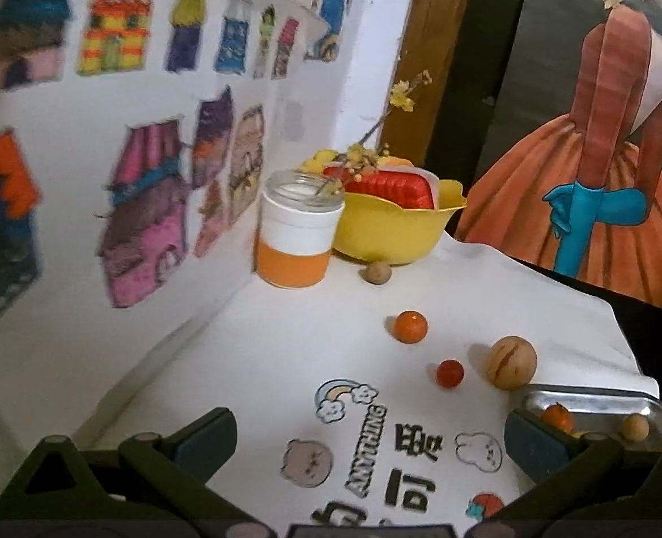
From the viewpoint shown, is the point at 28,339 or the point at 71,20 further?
the point at 28,339

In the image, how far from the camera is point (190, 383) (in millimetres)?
297

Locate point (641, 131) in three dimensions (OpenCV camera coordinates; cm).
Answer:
(64.0, -31.2, 67.6)

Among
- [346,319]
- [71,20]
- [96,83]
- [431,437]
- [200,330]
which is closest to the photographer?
[71,20]

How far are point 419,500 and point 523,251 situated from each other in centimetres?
75.2

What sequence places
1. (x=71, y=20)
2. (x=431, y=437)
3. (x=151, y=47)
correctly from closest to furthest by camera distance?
1. (x=71, y=20)
2. (x=151, y=47)
3. (x=431, y=437)

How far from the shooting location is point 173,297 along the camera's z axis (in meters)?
0.285

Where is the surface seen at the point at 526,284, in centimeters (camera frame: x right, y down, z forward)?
(28.1, 1.9, 56.0)

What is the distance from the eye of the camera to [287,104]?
1.358 feet

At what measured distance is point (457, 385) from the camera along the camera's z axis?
349 millimetres

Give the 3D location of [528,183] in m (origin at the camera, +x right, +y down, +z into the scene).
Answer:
(0.407, -0.186, 0.799)

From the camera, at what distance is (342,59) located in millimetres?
541

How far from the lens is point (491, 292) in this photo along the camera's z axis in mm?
520

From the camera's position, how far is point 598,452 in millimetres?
79

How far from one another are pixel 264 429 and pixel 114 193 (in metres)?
0.182

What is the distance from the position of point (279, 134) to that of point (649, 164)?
789mm

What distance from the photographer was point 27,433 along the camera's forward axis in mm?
157

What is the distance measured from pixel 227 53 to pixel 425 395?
305mm

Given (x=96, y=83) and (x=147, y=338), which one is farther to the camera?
(x=147, y=338)

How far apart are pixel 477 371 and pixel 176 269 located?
0.280 metres

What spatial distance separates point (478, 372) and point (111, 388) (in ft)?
1.025

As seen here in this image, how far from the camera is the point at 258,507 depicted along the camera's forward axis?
21.9 cm

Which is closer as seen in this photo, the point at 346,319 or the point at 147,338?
the point at 147,338
